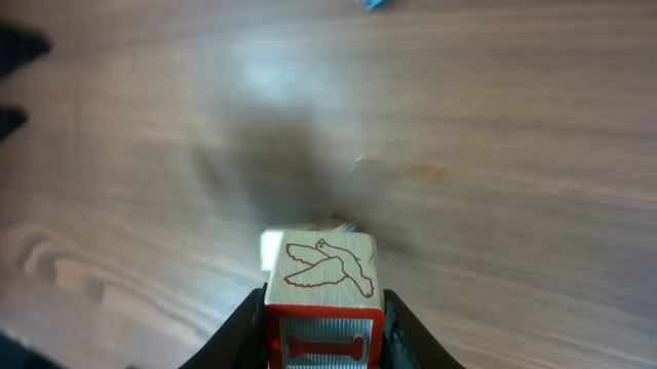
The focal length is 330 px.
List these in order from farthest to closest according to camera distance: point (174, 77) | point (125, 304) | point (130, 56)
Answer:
point (125, 304) > point (130, 56) > point (174, 77)

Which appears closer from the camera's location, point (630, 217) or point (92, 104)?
point (630, 217)

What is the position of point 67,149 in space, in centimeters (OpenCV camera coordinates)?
(-41.8, -5.6, 53.3)

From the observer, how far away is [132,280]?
0.49 metres

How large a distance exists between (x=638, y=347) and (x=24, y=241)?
2.820 feet

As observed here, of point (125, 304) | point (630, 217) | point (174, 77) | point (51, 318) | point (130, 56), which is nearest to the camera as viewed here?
point (630, 217)

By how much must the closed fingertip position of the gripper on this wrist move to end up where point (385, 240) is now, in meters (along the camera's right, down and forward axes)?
(0.061, 0.023, 0.241)

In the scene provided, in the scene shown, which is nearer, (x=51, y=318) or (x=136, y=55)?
(x=136, y=55)

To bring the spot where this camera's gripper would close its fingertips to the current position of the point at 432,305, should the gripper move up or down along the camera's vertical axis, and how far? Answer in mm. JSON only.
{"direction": "down", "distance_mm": 84}

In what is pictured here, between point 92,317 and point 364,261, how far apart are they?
0.61 meters

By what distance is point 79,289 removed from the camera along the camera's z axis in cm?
53.9

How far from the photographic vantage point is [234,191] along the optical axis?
407 mm

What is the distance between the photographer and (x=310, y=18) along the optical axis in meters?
0.36

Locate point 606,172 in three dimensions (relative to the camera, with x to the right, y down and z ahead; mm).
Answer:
(224, -9, 263)

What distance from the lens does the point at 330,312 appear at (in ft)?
0.26

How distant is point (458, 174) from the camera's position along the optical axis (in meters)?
0.31

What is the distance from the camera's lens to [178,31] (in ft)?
1.41

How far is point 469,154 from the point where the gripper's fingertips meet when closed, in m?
0.25

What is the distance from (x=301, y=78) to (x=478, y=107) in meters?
0.18

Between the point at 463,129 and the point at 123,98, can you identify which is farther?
the point at 123,98

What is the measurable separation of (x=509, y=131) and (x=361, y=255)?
0.25 metres

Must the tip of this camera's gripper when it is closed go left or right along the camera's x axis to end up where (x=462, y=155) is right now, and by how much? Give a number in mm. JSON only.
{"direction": "right", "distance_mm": 126}

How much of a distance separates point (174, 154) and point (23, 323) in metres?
0.49

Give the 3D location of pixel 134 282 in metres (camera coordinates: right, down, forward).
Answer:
(-0.280, 0.146, 0.486)

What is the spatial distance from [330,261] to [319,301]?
14 mm

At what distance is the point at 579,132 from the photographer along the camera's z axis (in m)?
0.27

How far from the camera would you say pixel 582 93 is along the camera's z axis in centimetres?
26.7
